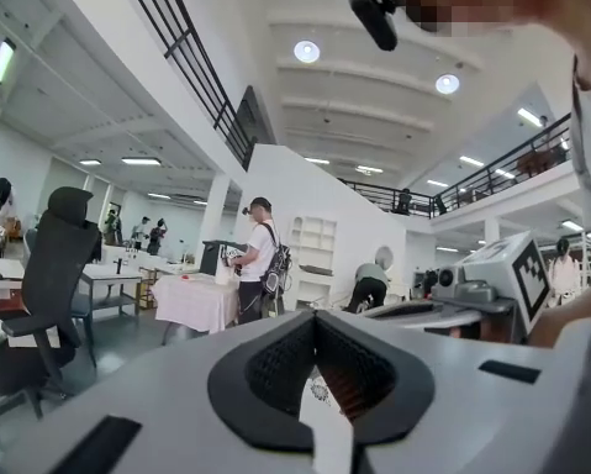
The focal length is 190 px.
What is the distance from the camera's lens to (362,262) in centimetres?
363.8

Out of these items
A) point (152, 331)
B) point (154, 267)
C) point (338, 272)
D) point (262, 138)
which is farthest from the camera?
point (262, 138)

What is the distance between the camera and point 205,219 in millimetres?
3077

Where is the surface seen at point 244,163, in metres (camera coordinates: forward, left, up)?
(4.200, 1.227, 1.734)

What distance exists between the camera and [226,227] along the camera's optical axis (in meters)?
5.57

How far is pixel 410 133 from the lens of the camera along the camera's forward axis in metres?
5.19

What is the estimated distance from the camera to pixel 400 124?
4.92m

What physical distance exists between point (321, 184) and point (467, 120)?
14.638 ft

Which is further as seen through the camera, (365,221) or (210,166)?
(365,221)

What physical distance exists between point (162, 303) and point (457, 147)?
7.03 meters

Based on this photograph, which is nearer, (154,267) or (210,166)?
(154,267)

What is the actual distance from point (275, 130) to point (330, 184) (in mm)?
3058

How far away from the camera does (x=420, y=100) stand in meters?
3.93

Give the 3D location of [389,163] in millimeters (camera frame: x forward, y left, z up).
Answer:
(7120, -4054, 3196)

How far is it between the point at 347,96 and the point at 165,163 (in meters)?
5.18

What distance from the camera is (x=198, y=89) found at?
2.17 metres

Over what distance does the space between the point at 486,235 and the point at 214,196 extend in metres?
5.57

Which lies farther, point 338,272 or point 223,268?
point 338,272

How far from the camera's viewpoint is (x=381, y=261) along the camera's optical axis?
12.006ft

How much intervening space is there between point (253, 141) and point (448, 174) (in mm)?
7641

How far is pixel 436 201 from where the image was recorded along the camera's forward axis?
5.14 meters

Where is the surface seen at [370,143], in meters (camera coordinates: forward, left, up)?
(6.178, -2.807, 3.529)

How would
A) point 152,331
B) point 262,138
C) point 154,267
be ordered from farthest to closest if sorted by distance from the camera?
point 262,138, point 154,267, point 152,331
